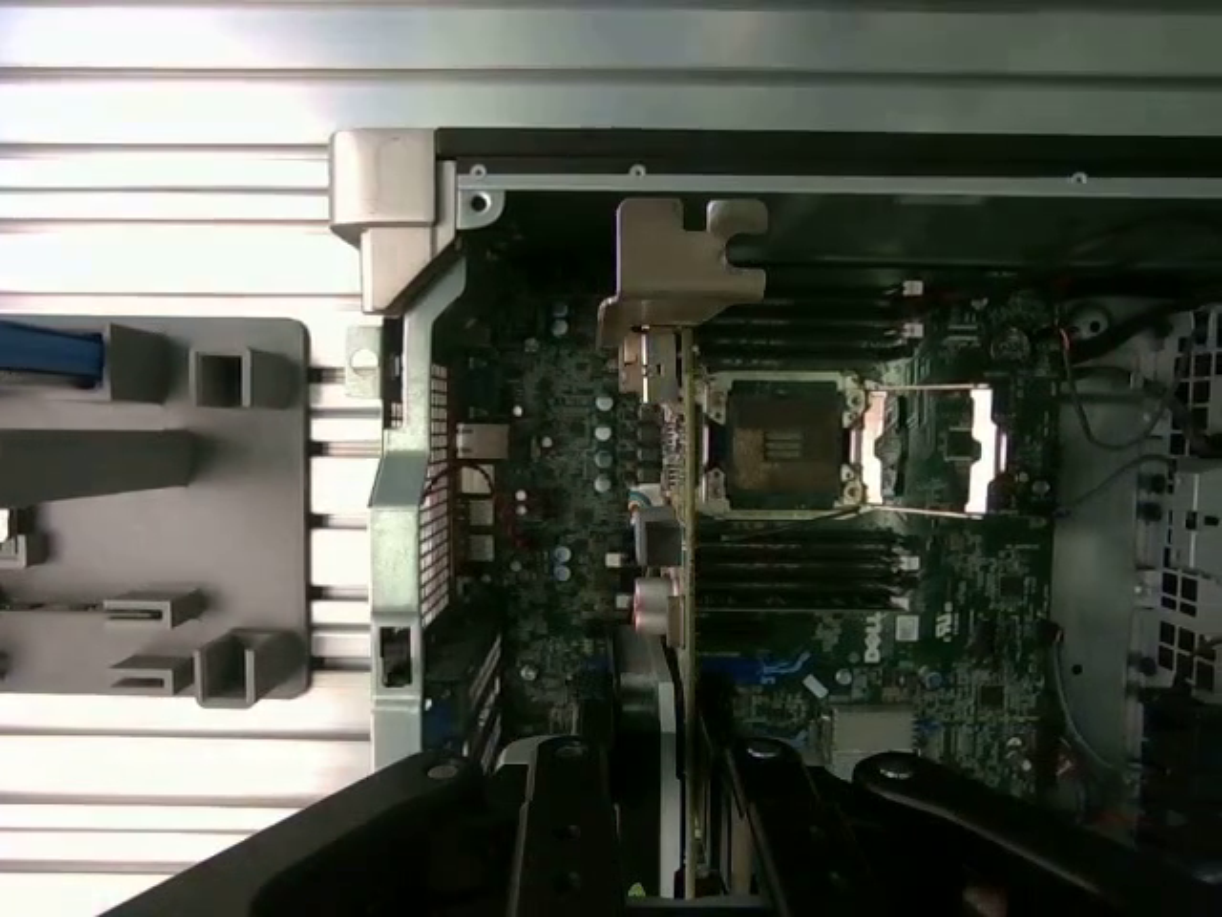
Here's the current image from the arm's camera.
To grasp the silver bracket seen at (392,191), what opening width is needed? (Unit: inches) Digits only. 1.6
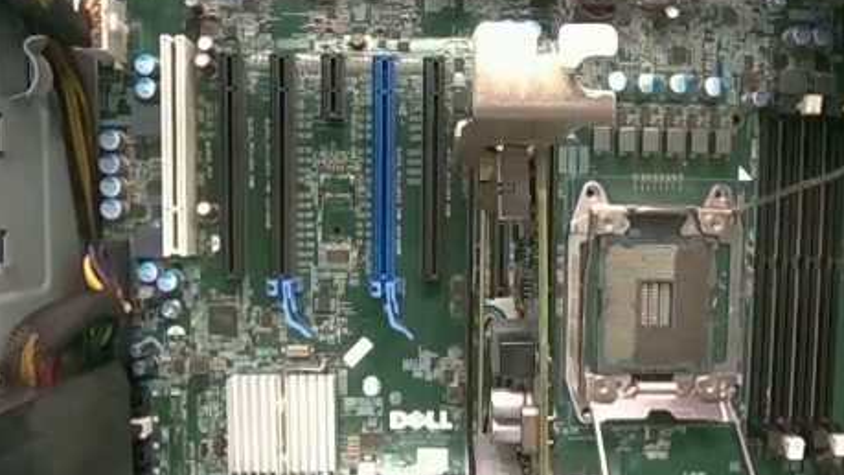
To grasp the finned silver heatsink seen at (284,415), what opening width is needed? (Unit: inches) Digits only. 1.7
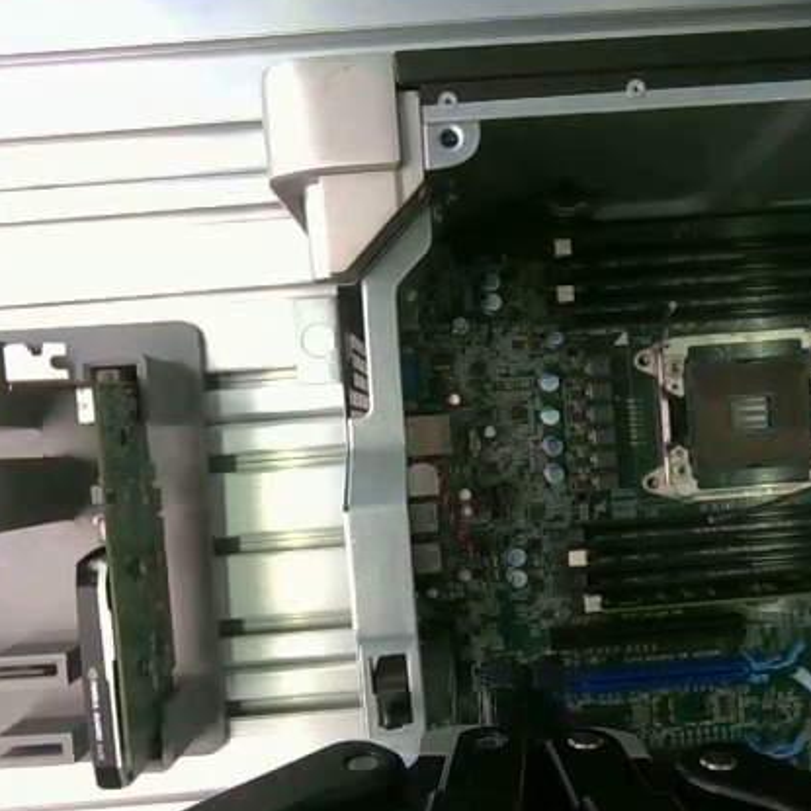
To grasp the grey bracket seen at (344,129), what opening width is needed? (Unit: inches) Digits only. 1.6
